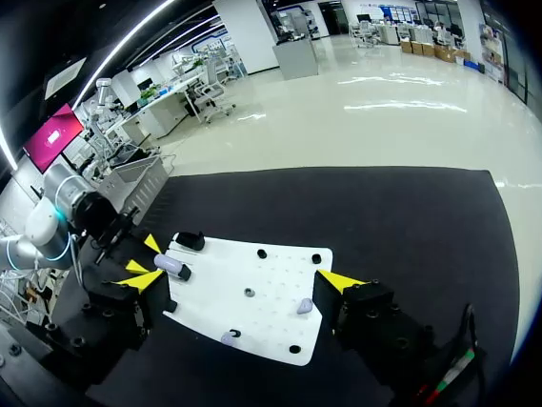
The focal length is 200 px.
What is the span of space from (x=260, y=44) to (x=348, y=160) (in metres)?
4.279

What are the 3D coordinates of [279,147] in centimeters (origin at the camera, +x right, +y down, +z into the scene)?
(8.9, -54.0, 189.6)

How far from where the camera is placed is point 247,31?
3533mm

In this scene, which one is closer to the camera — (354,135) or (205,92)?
(354,135)

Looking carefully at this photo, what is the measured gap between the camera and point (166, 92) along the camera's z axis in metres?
3.229

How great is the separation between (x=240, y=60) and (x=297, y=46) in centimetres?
222.7

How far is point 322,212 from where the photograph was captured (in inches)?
12.47

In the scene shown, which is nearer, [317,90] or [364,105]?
[364,105]

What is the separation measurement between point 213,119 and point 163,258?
3.210 metres

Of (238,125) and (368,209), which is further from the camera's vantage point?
(238,125)

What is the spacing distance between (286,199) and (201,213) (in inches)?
7.02

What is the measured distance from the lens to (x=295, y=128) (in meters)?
2.046

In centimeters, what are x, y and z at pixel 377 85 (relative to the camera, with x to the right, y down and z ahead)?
(161.9, -170.1, 228.0)

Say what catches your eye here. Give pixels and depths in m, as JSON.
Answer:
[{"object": "board", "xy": [269, 268], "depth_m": 0.275}, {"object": "case", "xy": [171, 263], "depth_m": 0.275}]

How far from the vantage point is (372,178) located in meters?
0.327

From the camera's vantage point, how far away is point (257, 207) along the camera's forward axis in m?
0.366

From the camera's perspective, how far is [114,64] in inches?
127.98

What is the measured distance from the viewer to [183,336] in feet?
0.761
